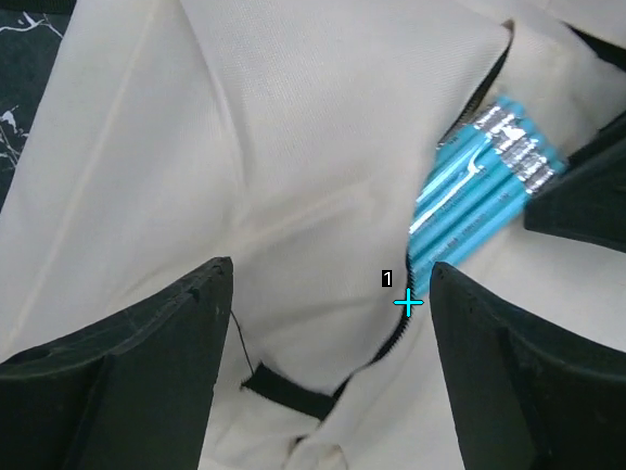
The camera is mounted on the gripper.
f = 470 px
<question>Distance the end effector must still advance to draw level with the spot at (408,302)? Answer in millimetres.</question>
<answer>approx. 6 mm</answer>
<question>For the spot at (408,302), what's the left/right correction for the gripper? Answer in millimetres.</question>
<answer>30 mm to the right</answer>
